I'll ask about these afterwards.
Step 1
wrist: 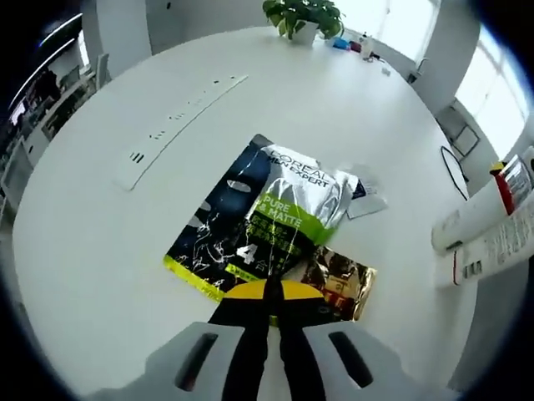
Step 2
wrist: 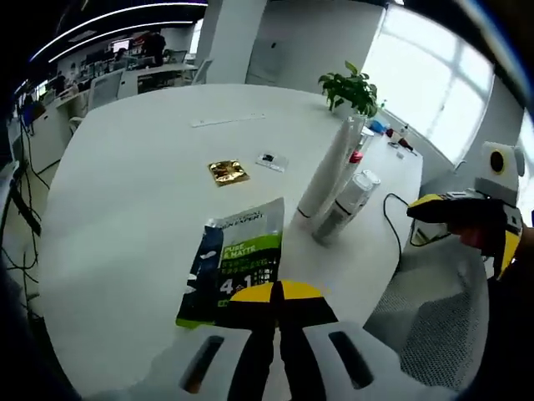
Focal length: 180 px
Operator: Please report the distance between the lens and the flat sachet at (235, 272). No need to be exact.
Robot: 15 cm
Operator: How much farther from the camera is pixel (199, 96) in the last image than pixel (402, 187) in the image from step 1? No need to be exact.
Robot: 45 cm
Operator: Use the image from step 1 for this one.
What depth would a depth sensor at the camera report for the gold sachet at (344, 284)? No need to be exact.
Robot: 12 cm
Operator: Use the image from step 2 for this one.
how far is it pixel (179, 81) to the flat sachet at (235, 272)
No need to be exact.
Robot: 340 cm
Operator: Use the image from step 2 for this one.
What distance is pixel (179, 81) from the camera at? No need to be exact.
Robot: 226 cm
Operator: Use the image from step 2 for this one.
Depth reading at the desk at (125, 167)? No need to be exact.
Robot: 27 cm
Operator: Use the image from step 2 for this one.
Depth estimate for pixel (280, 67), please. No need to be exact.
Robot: 255 cm
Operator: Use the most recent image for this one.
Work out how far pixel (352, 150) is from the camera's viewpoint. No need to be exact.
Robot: 19 cm
